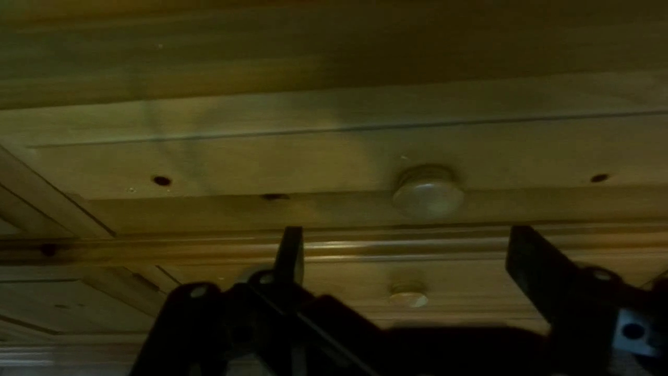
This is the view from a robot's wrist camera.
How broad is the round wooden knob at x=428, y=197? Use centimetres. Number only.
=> 4.1
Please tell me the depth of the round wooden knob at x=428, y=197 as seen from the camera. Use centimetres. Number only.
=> 23.2
